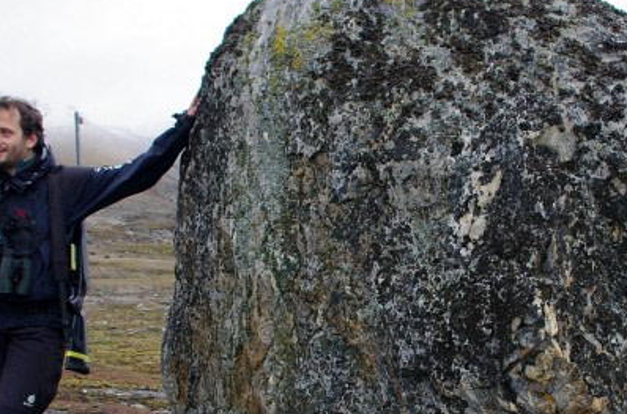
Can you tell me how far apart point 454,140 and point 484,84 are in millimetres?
614

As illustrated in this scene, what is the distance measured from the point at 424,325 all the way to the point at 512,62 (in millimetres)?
2504

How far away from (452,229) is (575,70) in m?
1.87

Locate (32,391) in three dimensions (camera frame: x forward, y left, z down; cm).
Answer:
(955, 290, 192)

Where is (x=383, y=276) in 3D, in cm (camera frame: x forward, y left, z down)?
(768, -61, 60)

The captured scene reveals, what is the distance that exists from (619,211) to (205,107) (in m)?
4.59

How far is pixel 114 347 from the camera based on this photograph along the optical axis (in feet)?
120

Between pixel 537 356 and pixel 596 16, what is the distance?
11.9 feet

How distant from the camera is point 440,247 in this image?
745 cm

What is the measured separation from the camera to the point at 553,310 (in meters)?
6.98

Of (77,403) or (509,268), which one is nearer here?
(509,268)

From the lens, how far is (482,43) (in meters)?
8.14

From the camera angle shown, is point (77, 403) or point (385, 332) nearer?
point (385, 332)

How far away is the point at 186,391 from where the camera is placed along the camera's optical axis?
969cm

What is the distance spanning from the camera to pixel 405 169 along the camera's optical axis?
7781mm

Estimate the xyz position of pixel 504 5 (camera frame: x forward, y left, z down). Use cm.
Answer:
(842, -180, -189)

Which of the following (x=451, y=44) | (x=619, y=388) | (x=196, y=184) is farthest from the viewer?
(x=196, y=184)

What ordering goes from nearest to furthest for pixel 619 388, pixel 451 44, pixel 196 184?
pixel 619 388 < pixel 451 44 < pixel 196 184

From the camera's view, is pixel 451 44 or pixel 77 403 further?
pixel 77 403

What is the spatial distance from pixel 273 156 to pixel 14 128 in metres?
3.04

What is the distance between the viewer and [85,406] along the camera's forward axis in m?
23.4

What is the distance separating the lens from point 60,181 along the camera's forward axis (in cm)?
990

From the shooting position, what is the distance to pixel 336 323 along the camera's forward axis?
311 inches
